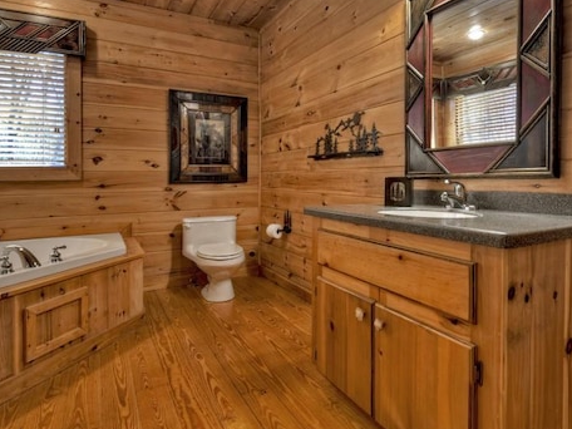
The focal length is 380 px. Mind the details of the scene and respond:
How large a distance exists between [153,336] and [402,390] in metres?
1.71

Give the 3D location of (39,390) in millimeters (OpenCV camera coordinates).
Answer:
(-1142, 817, 1930)

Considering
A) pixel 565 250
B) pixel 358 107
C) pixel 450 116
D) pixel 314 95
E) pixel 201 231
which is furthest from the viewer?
pixel 201 231

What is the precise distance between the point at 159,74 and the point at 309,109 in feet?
4.76

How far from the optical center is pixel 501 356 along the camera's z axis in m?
0.98

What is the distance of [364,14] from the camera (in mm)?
2301

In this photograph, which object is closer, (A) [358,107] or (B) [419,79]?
(B) [419,79]

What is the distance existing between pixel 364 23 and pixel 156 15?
203 cm

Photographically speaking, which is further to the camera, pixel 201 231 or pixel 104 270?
pixel 201 231

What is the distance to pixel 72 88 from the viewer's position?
10.2ft

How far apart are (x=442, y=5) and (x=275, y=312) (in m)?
2.20

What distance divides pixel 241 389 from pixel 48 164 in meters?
2.41

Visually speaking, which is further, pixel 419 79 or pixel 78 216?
pixel 78 216

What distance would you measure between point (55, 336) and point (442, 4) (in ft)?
8.37

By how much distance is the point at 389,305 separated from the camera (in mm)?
1358

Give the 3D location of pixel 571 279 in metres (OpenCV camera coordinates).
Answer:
(0.89, 0.20, 1.13)

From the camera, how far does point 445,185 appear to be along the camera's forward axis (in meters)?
1.79

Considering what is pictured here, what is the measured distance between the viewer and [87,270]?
2267 mm

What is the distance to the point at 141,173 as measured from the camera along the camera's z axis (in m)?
3.44

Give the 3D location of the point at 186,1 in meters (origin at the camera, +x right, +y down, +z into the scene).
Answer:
(-0.85, -1.83, 3.25)

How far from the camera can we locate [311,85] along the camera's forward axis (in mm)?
2913

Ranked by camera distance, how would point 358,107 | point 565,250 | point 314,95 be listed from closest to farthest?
point 565,250, point 358,107, point 314,95

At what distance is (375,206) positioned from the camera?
200 cm
